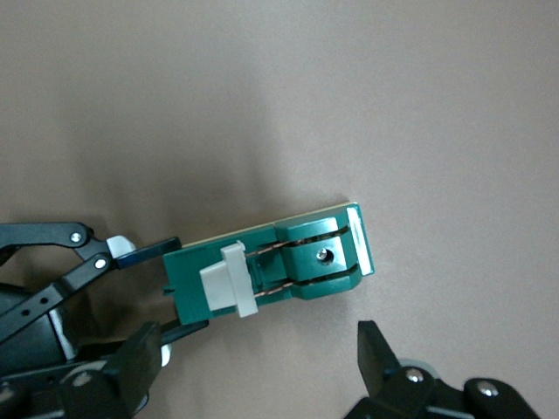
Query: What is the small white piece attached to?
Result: the green object
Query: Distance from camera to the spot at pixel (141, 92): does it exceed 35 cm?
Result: no
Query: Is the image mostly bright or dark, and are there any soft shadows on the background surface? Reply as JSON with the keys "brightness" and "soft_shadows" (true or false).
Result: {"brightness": "bright", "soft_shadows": true}
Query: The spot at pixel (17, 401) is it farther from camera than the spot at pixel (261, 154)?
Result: no
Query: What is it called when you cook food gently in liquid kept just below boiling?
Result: simmering
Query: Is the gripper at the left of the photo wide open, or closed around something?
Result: The gripper on the left is closed around something.
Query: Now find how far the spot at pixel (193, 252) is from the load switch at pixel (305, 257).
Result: 6.5 cm
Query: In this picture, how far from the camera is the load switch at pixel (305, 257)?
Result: 17.9 cm
